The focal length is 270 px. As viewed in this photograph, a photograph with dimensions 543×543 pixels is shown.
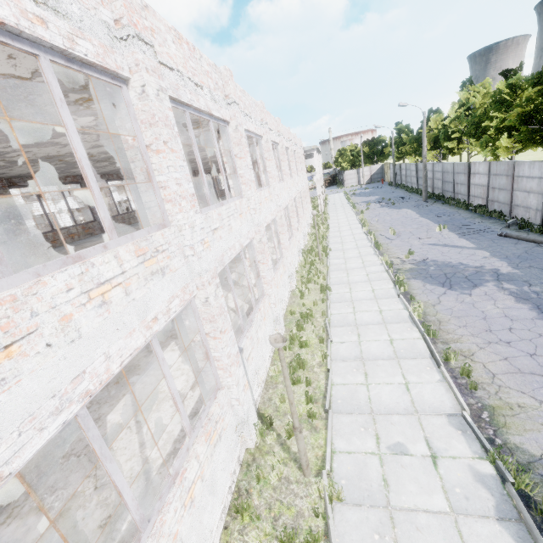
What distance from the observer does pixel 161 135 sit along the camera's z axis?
4.24 meters

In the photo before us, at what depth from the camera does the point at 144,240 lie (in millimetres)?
3885

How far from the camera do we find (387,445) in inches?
232

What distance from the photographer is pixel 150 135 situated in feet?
14.0

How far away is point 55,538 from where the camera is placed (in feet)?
14.2

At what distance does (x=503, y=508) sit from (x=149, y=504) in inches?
232

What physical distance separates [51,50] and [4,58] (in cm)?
115

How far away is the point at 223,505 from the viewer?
5.16 metres

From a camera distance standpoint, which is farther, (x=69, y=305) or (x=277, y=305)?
(x=277, y=305)

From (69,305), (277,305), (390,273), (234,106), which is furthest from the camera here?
(390,273)

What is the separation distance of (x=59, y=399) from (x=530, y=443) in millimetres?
7954

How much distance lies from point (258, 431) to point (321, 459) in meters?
1.56

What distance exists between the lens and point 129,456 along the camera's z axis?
545 centimetres

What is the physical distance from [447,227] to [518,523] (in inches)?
740

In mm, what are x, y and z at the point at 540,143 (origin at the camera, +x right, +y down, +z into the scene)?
(19673, -9355, 19891)

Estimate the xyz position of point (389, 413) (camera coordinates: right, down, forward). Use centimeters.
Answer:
(285, 345, 658)

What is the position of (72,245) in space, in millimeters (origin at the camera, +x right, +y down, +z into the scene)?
(-8937, -1162, 12195)

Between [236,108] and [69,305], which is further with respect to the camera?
[236,108]

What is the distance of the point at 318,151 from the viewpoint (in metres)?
41.3

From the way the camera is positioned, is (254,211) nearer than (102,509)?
No

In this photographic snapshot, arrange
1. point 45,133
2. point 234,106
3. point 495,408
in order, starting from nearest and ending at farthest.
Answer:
1. point 495,408
2. point 45,133
3. point 234,106

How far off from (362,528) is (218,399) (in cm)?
330

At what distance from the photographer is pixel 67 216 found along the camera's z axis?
34344 millimetres
